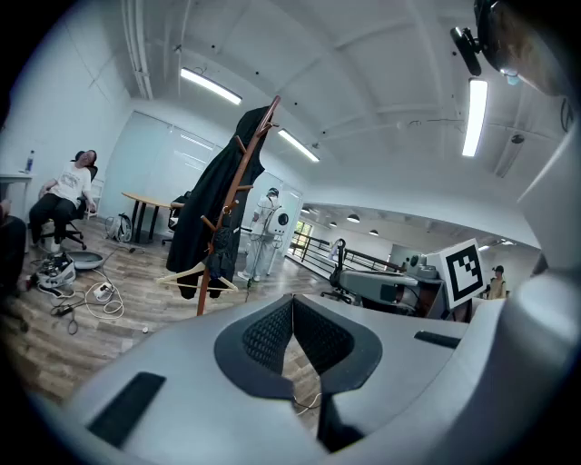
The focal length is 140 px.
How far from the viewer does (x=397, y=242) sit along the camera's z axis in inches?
155.27

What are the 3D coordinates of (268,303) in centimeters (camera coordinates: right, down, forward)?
(-1.6, 5.1, 8.9)

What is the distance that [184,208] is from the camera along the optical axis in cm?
53.9

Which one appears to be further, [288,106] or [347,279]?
[288,106]

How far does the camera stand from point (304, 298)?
0.319 feet

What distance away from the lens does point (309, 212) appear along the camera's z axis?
548.4 centimetres

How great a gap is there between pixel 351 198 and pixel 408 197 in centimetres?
165.0

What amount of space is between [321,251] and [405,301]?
15.818 ft

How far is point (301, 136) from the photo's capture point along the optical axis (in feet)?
11.266

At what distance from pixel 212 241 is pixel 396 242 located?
17.001 ft

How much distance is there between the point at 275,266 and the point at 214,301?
7.510 feet

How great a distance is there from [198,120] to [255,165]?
3.496 meters

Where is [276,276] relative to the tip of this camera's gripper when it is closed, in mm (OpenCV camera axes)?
(-339, 957, 2842)

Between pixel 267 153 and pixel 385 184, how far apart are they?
11.844ft

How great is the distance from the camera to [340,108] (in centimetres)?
236.7

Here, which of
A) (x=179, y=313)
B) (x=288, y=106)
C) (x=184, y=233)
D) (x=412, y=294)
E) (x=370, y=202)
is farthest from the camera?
(x=370, y=202)

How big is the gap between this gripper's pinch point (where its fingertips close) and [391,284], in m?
0.113

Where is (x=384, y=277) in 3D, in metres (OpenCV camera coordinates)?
(0.112, 0.056, 0.142)

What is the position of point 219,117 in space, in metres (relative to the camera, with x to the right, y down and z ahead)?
(-1.820, -2.877, 2.634)

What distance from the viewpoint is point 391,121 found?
2.056 m

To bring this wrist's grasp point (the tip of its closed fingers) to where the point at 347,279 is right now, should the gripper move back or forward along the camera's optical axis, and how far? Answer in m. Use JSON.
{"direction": "forward", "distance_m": 0.053}

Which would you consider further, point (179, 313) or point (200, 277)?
point (179, 313)

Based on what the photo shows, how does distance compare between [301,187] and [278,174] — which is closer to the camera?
[278,174]

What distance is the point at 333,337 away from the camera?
65 mm

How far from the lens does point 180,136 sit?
7.421ft

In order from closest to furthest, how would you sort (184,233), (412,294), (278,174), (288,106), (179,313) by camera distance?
(412,294) → (184,233) → (179,313) → (288,106) → (278,174)

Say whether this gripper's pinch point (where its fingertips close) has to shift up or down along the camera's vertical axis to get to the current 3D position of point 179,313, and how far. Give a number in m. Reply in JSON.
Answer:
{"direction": "down", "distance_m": 0.717}
